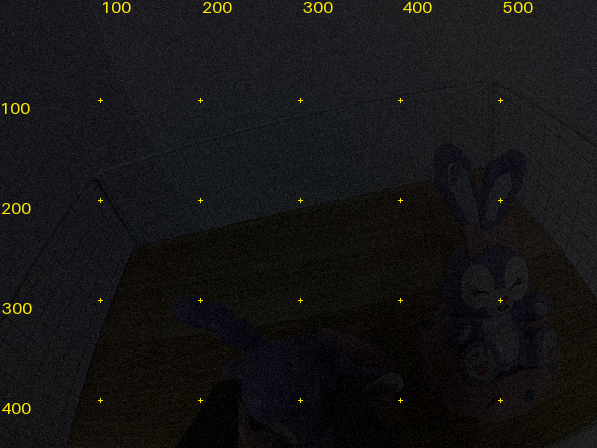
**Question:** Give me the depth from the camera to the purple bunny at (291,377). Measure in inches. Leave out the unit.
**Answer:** 3.3

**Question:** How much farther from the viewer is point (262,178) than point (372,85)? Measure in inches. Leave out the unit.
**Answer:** 5.3

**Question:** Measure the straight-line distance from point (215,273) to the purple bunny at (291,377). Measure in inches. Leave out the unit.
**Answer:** 5.4

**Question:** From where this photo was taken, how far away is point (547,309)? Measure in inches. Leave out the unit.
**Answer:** 4.0

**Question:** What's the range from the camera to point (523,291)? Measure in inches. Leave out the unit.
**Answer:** 4.2

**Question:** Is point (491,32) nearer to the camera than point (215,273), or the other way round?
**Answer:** point (215,273)

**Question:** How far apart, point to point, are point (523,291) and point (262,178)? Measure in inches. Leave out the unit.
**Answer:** 21.7

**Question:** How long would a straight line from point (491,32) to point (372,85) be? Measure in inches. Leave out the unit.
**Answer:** 8.2

